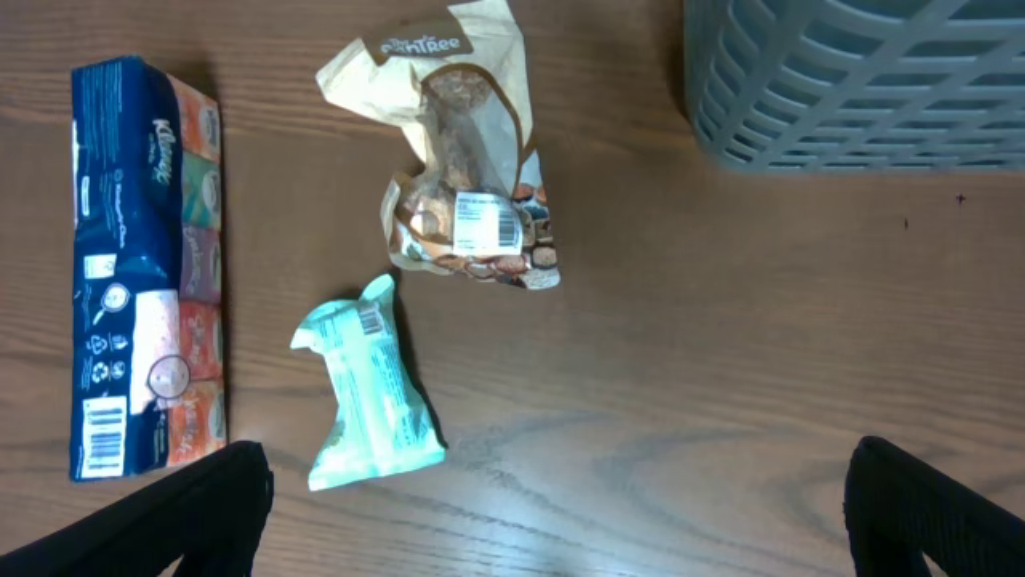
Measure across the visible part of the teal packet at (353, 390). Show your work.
Actual size: about 11.8 cm
Opposite edges: (327, 303), (379, 477)
Size in the image = sqrt((379 - 327)^2 + (477 - 303)^2) = 182 px
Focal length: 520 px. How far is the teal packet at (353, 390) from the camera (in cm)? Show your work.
Distance = focal length * actual size / size in the image = 520 * 11.8 / 182 = 33.7 cm
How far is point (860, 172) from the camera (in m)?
0.338
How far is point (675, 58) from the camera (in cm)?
37.2
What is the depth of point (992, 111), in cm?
21.6
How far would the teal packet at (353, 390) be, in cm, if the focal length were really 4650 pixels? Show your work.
Distance = focal length * actual size / size in the image = 4650 * 11.8 / 182 = 301.5 cm
